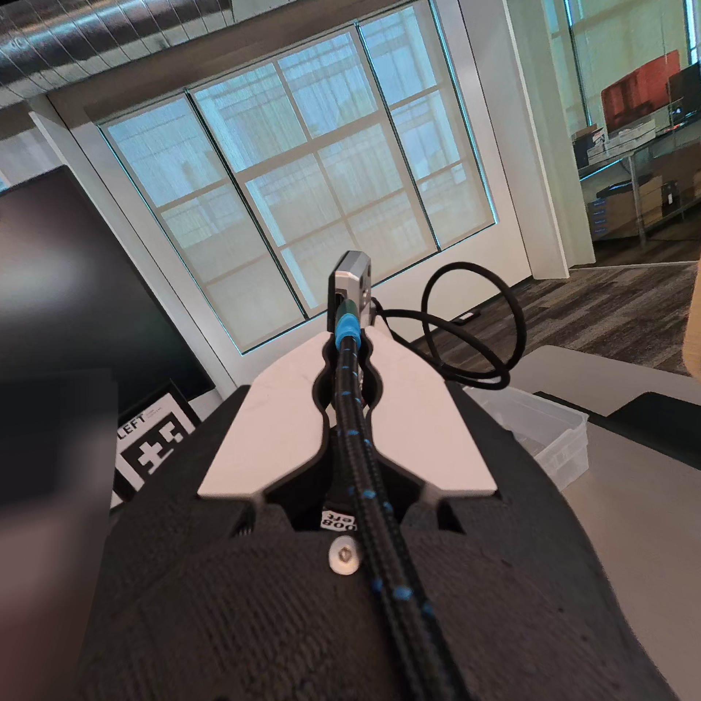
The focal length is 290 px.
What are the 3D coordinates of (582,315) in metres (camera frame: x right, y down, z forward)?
(1.739, -0.261, 2.204)

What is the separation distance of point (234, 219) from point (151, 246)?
70.8 centimetres

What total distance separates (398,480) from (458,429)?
2.3 centimetres

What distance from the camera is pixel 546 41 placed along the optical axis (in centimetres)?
243.8

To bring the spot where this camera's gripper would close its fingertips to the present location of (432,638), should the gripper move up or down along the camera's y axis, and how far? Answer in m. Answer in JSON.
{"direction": "down", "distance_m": 0.048}

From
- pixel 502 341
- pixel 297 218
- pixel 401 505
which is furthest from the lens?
pixel 297 218

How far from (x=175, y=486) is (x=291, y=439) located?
27mm

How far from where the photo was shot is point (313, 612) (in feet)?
0.143

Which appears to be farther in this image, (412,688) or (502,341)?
(502,341)

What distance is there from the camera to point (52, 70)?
1.597 m

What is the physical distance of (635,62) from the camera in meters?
3.156

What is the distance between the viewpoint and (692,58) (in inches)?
129.52

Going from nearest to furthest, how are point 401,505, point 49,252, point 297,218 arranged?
point 401,505 → point 49,252 → point 297,218

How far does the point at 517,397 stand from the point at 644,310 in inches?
85.98

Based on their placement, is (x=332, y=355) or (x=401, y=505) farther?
(x=332, y=355)

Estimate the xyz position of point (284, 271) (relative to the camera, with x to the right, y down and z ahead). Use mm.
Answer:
(-624, -741, 2771)

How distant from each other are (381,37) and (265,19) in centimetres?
101.9

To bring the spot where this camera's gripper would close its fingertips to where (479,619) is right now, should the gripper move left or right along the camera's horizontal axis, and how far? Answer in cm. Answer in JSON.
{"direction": "right", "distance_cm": 2.0}

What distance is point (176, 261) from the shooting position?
2489 millimetres

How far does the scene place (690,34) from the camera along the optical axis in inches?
127.20

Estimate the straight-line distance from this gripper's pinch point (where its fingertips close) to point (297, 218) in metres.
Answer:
2.874

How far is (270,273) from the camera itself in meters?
2.746

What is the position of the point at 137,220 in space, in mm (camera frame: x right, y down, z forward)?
(-1710, -1045, 2361)

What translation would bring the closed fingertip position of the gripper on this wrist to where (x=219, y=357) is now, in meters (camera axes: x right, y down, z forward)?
(-1.203, 0.073, 2.567)

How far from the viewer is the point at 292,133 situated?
2564 mm

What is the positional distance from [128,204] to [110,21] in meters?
1.076

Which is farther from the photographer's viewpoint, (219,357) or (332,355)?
(219,357)
